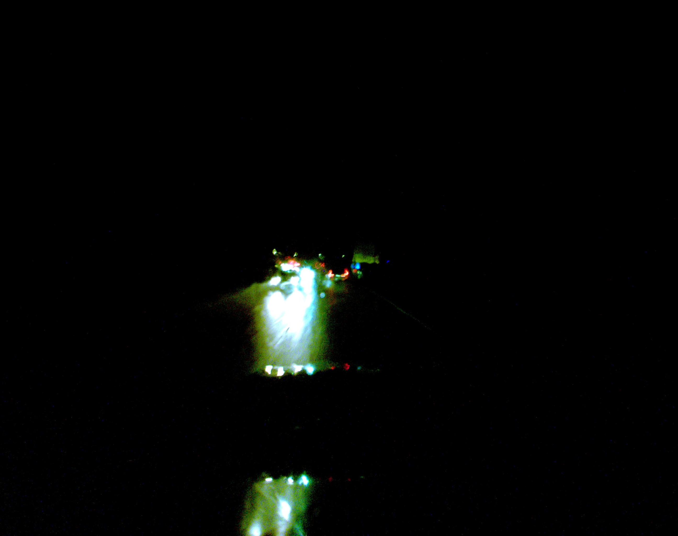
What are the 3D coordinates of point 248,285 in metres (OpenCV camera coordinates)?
(-8.74, 1.70, 23.27)

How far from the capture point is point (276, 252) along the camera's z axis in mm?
30525

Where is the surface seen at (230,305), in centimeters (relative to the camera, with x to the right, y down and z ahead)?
(-482, 162, 1076)

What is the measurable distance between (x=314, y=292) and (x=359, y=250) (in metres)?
26.3

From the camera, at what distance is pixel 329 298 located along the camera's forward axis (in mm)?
12278

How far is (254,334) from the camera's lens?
601 cm

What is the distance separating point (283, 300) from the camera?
465 inches

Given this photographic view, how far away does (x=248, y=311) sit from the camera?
9157 millimetres

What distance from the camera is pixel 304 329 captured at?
20.8 feet

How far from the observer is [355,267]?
134 feet

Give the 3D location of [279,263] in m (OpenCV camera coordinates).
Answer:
(-7.66, -0.35, 30.37)

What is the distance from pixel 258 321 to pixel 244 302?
16.0 feet

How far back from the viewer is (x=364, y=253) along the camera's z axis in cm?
4095

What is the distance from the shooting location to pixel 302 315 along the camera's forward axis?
8089mm
